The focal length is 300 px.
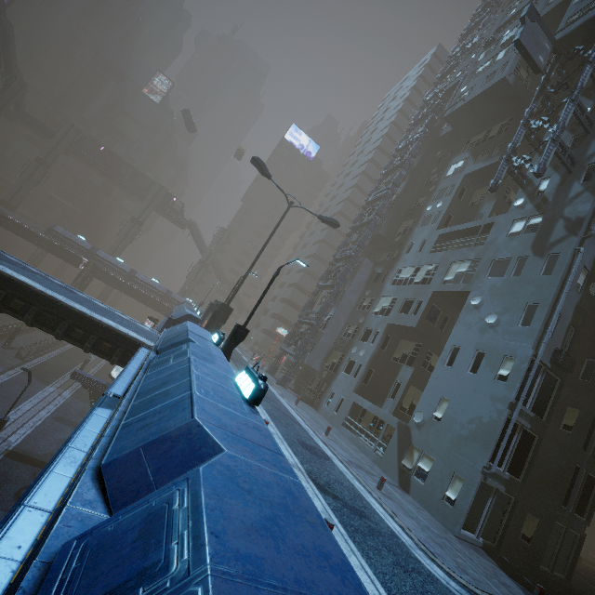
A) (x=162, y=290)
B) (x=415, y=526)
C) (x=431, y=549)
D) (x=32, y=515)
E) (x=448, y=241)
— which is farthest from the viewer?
(x=162, y=290)

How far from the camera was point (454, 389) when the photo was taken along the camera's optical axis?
1575cm

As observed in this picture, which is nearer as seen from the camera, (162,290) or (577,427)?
(577,427)

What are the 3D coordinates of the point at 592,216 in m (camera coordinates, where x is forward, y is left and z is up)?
(15.16, -15.04, 4.14)

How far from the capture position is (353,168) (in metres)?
60.0

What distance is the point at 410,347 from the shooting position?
73.3ft

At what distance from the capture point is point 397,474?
51.7 ft

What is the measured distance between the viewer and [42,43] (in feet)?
233

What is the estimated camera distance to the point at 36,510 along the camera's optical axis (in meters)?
3.71

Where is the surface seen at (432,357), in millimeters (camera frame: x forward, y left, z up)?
(21438, -9747, -4321)

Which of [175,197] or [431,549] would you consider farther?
[175,197]

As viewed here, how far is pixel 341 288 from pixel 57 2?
103 m

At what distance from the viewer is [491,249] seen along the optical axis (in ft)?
62.0

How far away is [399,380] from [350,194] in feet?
130

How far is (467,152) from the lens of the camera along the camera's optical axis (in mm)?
27688

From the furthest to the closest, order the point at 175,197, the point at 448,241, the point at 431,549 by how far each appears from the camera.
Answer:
the point at 175,197 → the point at 448,241 → the point at 431,549

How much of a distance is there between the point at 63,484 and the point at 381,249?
31.3 meters

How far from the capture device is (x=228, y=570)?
1.48 m

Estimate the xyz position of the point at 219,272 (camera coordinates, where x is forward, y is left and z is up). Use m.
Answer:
(62.72, 16.37, 5.19)

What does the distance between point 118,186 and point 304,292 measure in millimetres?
42653

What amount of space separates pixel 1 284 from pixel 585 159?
99.6ft

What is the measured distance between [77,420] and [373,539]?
99.6ft

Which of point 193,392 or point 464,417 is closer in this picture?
point 193,392
